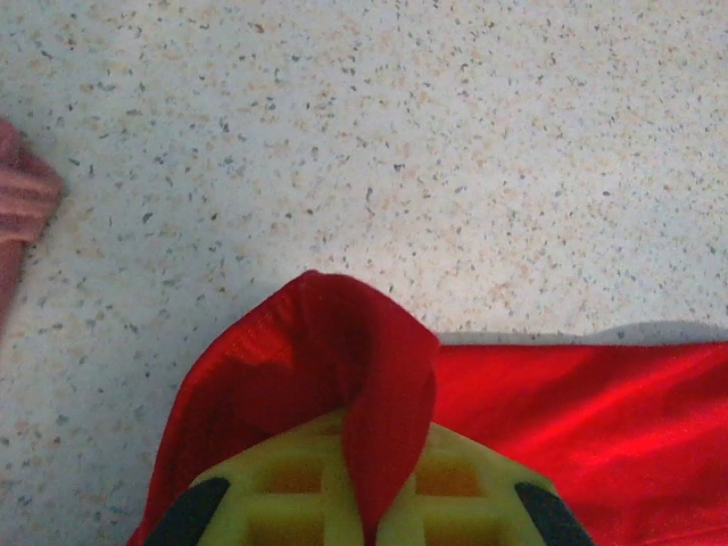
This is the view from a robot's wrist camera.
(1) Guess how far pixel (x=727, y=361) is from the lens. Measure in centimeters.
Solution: 21.6 cm.
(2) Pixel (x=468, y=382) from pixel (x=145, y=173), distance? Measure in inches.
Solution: 5.9 in.
